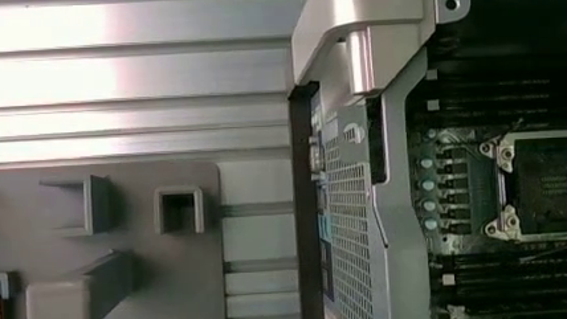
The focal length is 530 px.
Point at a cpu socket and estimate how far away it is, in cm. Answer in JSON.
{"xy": [555, 174], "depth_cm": 35.8}
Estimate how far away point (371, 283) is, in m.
0.229
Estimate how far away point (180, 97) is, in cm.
37.6
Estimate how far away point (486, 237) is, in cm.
35.7
